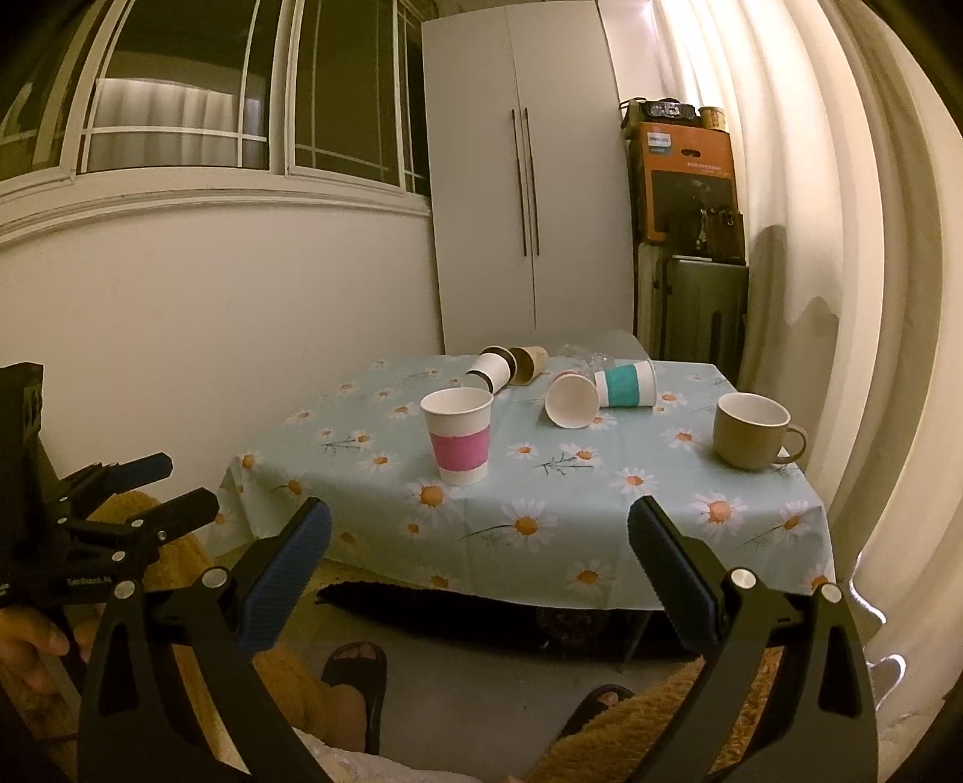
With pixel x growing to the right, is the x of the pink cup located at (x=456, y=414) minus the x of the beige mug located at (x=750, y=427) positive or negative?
negative
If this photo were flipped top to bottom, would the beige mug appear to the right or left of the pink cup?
right
